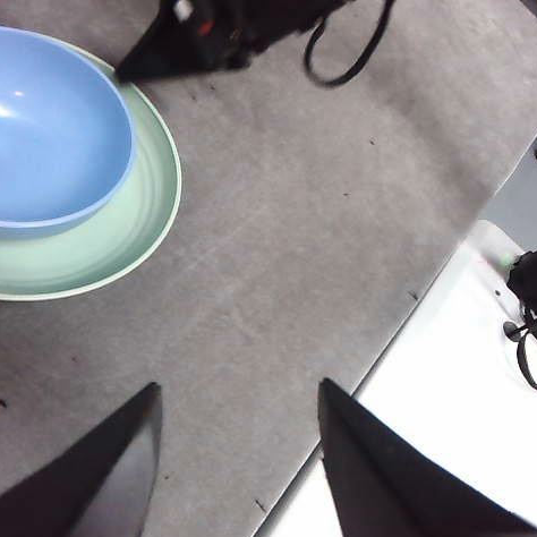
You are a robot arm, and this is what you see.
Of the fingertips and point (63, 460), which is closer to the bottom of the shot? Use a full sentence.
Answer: Point (63, 460) is nearer the bottom of the shot than the fingertips.
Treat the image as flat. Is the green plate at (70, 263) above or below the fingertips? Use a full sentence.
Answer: In the image, the green plate at (70, 263) is above the fingertips.
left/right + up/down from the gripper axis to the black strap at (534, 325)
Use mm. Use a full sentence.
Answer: Aligning the claw with the black strap at (534, 325) in the end effector's frame takes 259 mm right and 135 mm down.
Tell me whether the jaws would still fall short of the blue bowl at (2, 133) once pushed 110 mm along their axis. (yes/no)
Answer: Yes.
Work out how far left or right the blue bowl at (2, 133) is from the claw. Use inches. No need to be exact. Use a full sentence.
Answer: The horizontal offset in the image from the tool tip to the blue bowl at (2, 133) is 6 in left.
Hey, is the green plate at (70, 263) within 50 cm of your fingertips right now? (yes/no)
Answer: Yes.
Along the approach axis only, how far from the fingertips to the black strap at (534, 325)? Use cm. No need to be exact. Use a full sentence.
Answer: In the pointing direction, the distance still to close between the jaws and the black strap at (534, 325) is 31 cm.
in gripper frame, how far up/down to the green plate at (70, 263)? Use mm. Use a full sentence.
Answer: The up/down move of the end effector in its own frame that lines it up with the green plate at (70, 263) is 34 mm down.
